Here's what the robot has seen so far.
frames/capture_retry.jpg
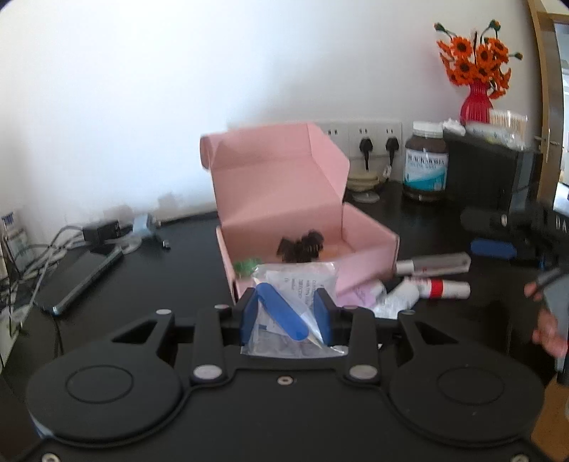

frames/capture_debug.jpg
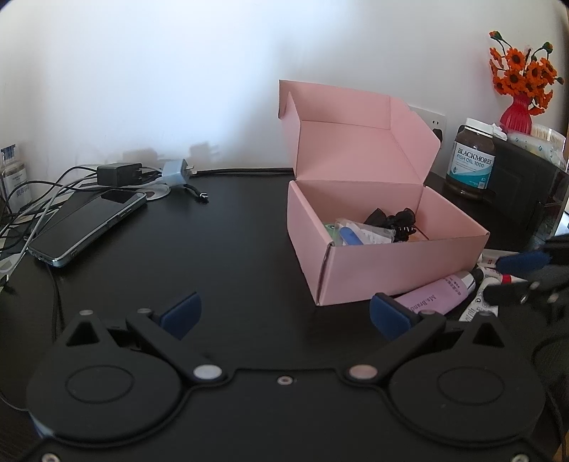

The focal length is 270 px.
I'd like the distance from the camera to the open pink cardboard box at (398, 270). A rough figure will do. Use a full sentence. The open pink cardboard box at (398, 270) is at a depth of 19 cm.
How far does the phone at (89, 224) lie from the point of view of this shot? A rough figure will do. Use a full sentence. The phone at (89, 224) has a depth from the camera of 24 cm.
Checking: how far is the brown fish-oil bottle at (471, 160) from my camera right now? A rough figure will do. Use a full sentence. The distance between the lens and the brown fish-oil bottle at (471, 160) is 42 cm.
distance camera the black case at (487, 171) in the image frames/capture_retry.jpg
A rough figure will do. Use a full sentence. The camera is separated from the black case at (487, 171) in the image frames/capture_retry.jpg by 42 cm.
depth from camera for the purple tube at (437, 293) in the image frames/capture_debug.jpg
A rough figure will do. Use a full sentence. The estimated depth of the purple tube at (437, 293) in the image frames/capture_debug.jpg from the camera is 20 cm.
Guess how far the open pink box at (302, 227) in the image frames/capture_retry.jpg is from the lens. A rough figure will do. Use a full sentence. Relative to the camera, the open pink box at (302, 227) in the image frames/capture_retry.jpg sits at a depth of 34 cm.
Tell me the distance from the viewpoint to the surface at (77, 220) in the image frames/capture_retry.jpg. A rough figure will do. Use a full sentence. The picture puts the surface at (77, 220) in the image frames/capture_retry.jpg at a depth of 45 cm.
